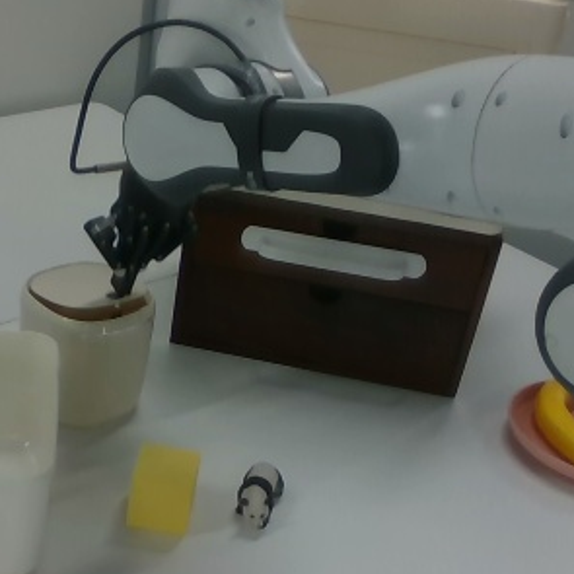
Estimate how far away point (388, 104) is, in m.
0.78
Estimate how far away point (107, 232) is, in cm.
114.2
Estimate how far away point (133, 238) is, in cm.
115.7
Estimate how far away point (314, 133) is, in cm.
80.7
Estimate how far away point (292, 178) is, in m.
0.83
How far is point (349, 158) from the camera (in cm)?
79.2
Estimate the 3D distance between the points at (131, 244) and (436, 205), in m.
0.43
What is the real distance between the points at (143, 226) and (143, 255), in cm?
5.4
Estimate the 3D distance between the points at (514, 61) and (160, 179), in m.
0.28
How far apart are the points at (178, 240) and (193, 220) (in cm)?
2.5
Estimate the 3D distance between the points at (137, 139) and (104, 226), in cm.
22.1
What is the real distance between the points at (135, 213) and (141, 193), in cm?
3.2
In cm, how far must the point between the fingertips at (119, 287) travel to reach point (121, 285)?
1.5
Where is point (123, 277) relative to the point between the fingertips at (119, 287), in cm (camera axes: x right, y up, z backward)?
0.4, 0.8, 2.2
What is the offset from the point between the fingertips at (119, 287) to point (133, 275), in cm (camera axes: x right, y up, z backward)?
1.4, 1.0, 2.3
